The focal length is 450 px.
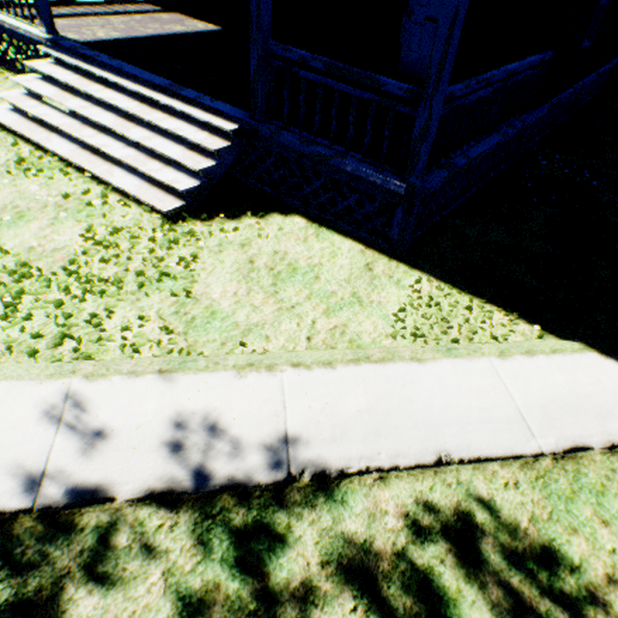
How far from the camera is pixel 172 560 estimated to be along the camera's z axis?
3009mm

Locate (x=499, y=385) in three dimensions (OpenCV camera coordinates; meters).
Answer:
(1.94, 0.78, 4.36)

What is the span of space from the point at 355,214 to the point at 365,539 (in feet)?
14.3

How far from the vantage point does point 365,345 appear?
15.8 feet

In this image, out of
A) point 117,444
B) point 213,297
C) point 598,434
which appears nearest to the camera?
point 117,444

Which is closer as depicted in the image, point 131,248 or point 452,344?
point 452,344

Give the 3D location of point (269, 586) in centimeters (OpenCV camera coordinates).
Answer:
(-25, 182, 290)

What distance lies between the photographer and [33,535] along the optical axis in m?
3.11

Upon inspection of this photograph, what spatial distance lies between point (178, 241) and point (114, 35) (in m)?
6.15

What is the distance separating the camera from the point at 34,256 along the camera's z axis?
558 cm

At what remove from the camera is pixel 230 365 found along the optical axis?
434cm

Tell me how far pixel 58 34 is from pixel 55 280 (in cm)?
604

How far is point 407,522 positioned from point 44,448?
9.21ft

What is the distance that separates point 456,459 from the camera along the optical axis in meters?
3.68

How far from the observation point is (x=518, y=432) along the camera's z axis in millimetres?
3925

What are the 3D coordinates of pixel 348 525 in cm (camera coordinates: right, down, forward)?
(30, 160, 322)

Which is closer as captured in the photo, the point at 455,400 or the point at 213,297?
the point at 455,400

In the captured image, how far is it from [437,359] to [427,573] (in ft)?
6.97

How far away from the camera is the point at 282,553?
3.06 m

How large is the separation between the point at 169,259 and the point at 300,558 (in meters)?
3.89

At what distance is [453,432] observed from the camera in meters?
3.89

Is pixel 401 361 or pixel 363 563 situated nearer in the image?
pixel 363 563

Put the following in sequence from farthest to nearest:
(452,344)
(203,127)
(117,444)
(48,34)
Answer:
(48,34), (203,127), (452,344), (117,444)
